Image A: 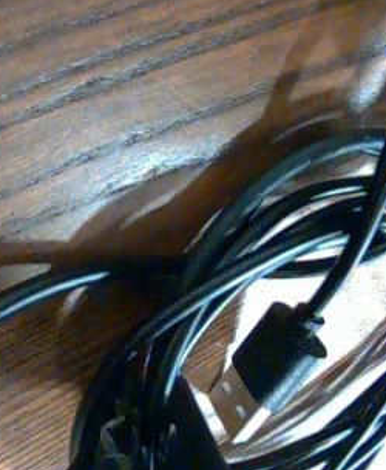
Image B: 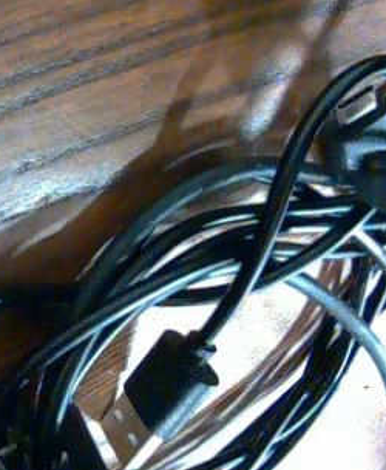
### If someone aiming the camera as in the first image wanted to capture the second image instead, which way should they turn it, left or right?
right

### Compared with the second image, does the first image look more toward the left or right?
left

